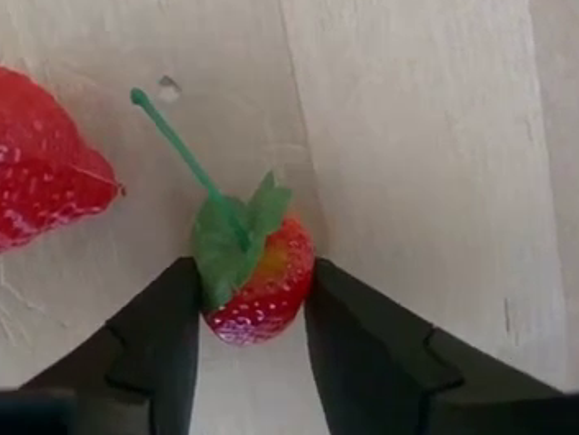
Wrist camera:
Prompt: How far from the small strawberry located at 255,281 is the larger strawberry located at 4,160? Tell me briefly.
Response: Estimated: 46 mm.

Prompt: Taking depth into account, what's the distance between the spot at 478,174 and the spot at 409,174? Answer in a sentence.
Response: It comes to 14 mm.

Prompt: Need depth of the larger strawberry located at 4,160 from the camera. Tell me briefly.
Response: About 74 mm from the camera.

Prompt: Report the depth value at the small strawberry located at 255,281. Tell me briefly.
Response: Looks like 94 mm.

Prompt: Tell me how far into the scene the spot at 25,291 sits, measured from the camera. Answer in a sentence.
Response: It's 105 mm away.

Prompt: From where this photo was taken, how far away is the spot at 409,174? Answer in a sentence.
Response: It's roughly 113 mm from the lens.

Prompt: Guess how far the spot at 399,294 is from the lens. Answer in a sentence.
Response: It's about 118 mm away.

